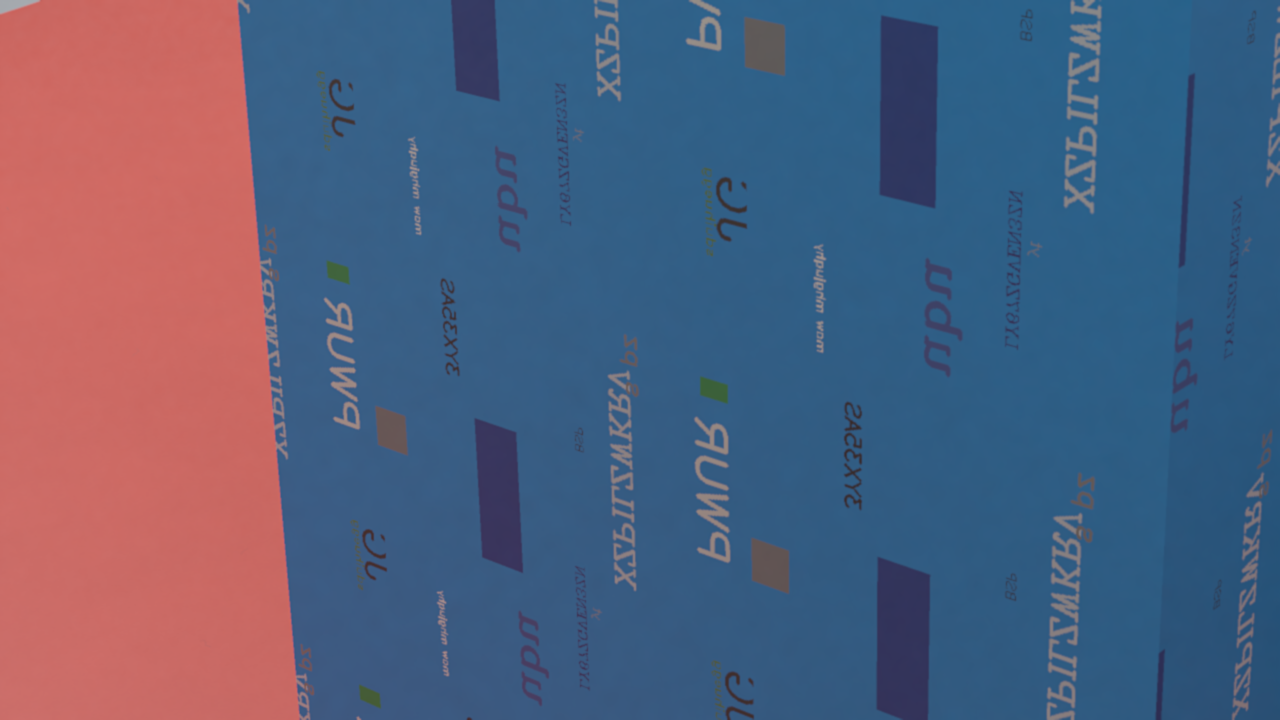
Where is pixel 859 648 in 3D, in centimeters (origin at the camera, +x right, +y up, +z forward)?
(3.0, -3.9, 37.9)

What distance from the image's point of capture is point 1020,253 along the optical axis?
340mm

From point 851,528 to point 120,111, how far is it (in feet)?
1.821

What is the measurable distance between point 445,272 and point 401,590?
5.9 cm

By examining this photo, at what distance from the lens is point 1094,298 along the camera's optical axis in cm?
33.5

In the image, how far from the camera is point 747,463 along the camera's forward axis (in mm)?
382

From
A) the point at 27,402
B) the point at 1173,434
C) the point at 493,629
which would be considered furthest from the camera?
the point at 27,402

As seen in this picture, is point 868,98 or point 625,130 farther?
point 625,130

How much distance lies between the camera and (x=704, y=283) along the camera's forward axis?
37.7 centimetres

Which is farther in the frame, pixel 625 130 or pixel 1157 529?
pixel 625 130

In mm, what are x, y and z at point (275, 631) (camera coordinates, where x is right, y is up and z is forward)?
(-74, -55, 562)

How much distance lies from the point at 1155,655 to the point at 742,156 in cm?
8.3

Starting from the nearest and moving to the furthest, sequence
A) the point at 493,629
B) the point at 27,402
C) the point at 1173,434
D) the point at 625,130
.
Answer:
the point at 1173,434 < the point at 625,130 < the point at 493,629 < the point at 27,402

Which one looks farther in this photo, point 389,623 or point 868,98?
point 389,623

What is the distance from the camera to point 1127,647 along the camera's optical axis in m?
0.349

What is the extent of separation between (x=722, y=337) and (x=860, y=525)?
0.032 metres

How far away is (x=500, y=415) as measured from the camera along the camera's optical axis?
1.356 feet

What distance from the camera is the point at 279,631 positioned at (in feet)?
1.842

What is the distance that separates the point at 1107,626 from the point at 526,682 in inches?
4.38

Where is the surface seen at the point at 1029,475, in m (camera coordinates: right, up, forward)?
(0.049, -0.015, 0.350)

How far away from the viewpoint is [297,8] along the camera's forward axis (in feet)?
1.360

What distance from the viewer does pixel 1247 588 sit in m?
0.361

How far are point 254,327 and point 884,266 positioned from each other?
38.0 cm
